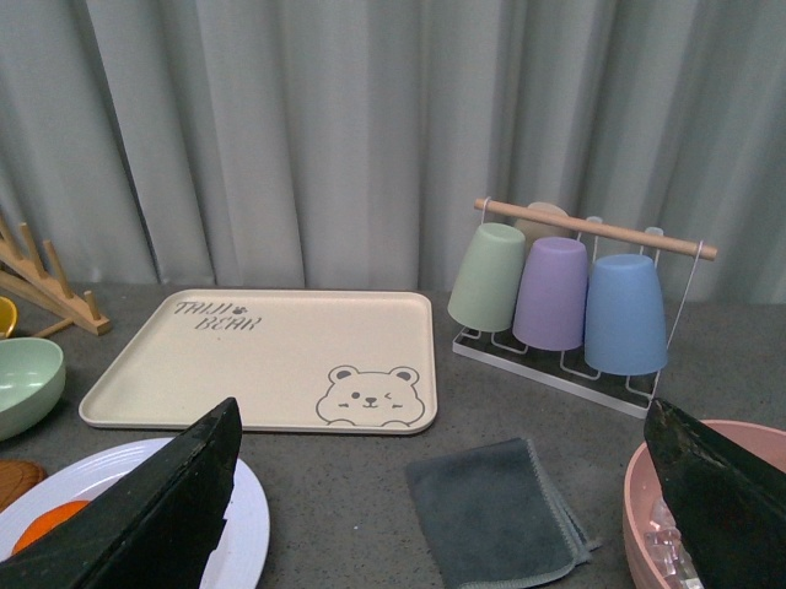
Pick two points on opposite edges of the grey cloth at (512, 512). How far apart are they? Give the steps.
Actual size ≈ 12.1 cm
Edge pixels: (426, 539), (561, 497)
Apparent size = √((561 - 426)² + (539 - 497)²) = 141 px
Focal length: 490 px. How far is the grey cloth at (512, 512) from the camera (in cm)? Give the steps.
Depth = focal length × actual size / apparent size = 490 × 12.1 / 141 = 42.0 cm
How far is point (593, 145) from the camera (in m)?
0.679
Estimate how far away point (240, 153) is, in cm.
63.3
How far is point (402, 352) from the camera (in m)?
0.609
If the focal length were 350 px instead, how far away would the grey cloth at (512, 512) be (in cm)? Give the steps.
Depth = focal length × actual size / apparent size = 350 × 12.1 / 141 = 30.0 cm
